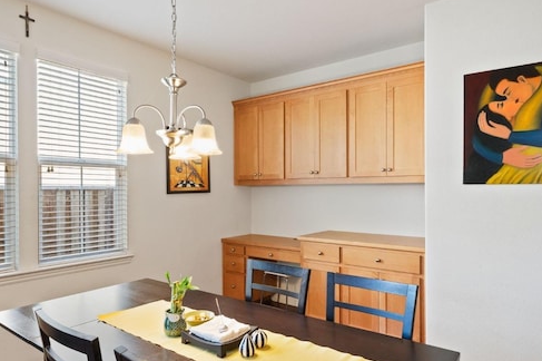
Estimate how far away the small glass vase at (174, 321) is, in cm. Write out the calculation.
Edge pixels: (170, 309), (170, 337)
Actual size ≈ 12.3 cm
Apparent size = 337 − 309 = 28 px
Focal length ≈ 370 px
Distance from the camera = focal length × actual size ÷ apparent size = 370 × 12.3 ÷ 28 = 162.5 cm
